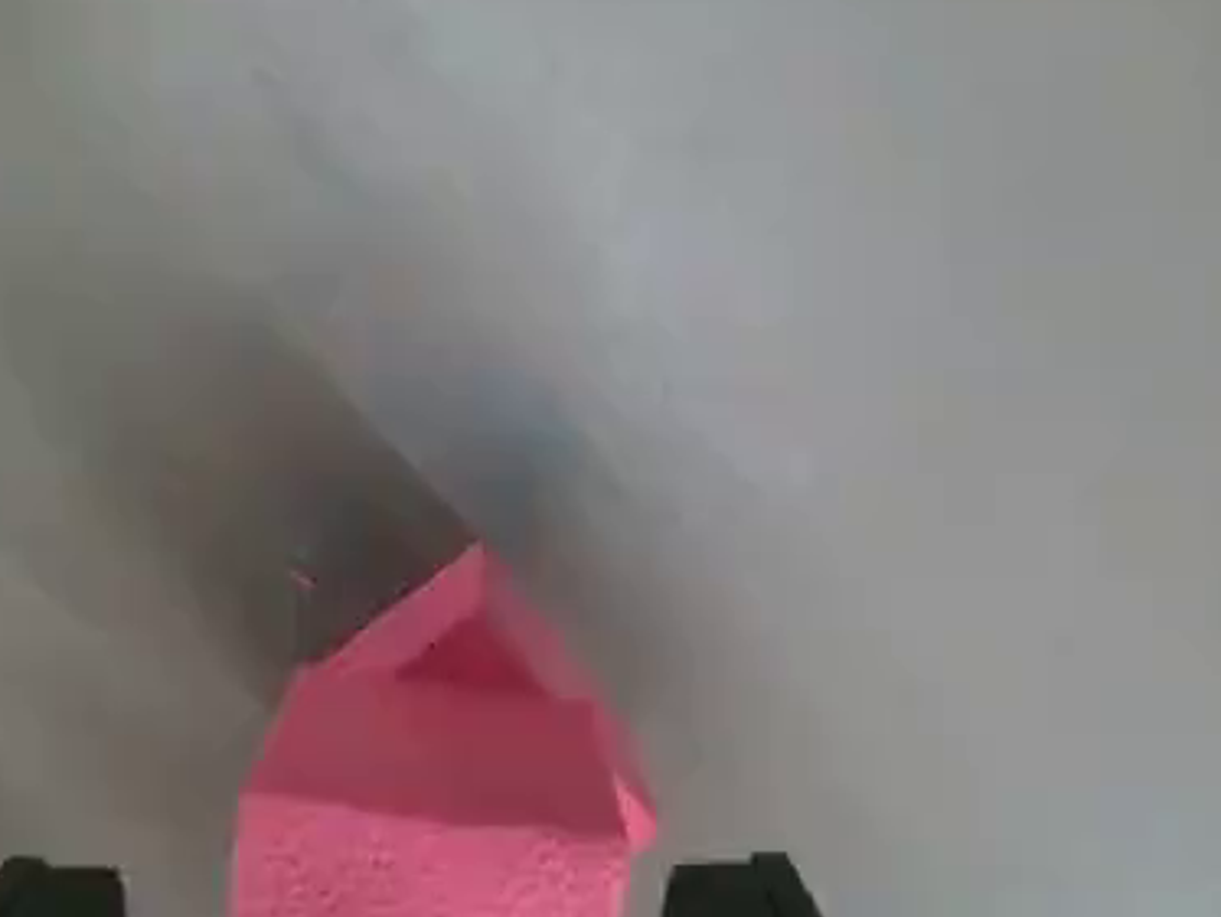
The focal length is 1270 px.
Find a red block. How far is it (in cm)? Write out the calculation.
Position in the image: (448, 814)
Endpoints: (241, 832), (627, 874)
Span in pixels = √((627 − 241)² + (874 − 832)²) = 388 px
Real span ≈ 5.8 cm
Distance = focal length × real span ÷ span in pixels = 1270 × 5.8 ÷ 388 = 19.0 cm
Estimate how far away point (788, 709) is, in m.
0.313
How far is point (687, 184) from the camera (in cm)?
29.0
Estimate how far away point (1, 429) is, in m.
0.300
